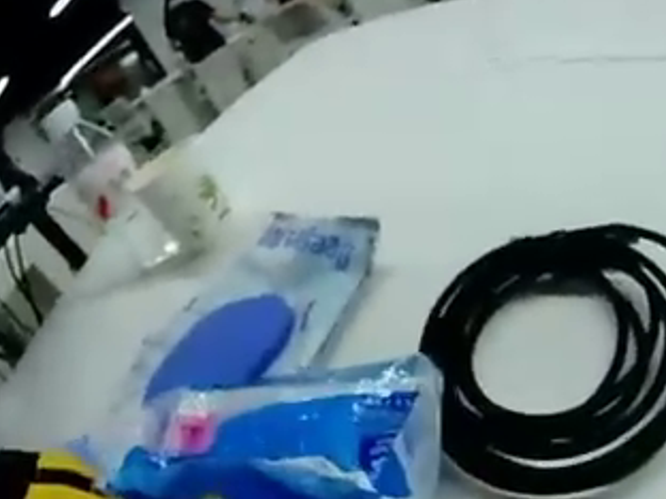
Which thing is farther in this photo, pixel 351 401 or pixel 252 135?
pixel 252 135

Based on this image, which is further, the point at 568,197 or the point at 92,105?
the point at 92,105

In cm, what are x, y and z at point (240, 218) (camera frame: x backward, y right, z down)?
(-38.6, -7.9, -2.8)

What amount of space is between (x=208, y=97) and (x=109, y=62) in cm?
180.4

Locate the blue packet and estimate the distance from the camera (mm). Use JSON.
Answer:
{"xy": [282, 497], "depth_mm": 116}

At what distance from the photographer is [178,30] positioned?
296.1cm

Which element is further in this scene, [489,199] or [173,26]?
[173,26]

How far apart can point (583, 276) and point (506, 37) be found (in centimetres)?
46.1

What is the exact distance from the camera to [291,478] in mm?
116

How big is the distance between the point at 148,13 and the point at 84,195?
16.030 feet

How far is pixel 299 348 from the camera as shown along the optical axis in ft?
0.703

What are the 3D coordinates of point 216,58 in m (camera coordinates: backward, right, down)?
(-3.217, -0.898, -1.513)

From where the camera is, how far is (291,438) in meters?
0.133

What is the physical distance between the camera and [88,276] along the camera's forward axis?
509 millimetres

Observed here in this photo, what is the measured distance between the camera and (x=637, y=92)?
0.288 meters

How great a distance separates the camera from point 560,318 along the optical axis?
0.555 feet

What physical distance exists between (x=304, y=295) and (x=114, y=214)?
227 millimetres

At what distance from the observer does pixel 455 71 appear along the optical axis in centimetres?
45.8
